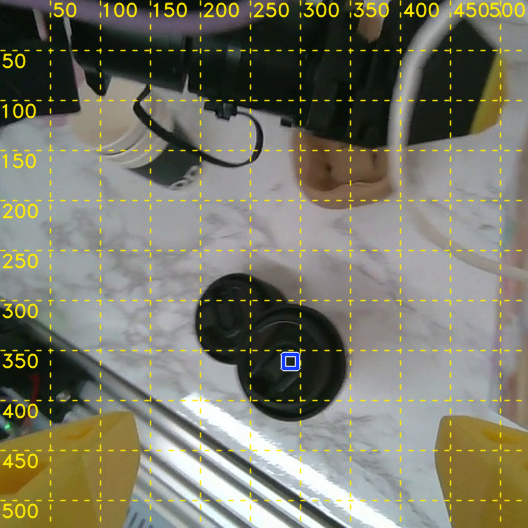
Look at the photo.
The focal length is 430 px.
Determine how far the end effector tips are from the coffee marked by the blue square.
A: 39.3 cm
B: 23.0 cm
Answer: B
